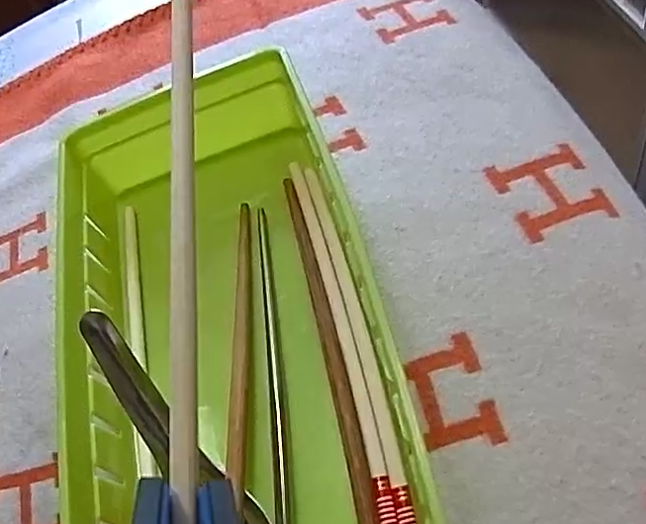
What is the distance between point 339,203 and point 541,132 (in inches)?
4.84

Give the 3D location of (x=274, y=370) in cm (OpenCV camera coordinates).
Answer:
(-1.8, 4.1, 22.9)

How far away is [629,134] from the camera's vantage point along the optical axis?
77.6 cm

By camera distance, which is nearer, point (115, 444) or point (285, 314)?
point (115, 444)

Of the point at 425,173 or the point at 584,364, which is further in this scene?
the point at 425,173

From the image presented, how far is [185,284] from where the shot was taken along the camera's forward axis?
0.137 m

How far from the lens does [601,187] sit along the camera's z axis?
9.91 inches

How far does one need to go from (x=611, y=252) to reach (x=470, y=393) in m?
0.087

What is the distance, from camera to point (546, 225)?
0.246 meters

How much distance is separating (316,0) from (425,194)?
178 millimetres

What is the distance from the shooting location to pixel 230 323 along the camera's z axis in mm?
252

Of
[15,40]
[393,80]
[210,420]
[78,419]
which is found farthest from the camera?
[15,40]

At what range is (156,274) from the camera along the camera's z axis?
10.79 inches

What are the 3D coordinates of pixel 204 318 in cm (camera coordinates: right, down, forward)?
(-5.1, 2.4, 25.5)

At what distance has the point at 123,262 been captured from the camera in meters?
0.277

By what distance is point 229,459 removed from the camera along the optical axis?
21.1 centimetres

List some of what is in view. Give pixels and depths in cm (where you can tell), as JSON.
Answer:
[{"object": "single pale chopstick", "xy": [183, 249], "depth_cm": 14.0}, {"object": "metal spoon", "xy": [125, 379]}, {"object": "green tray", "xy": [80, 271], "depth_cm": 24.1}]

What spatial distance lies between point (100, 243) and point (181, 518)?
187 millimetres
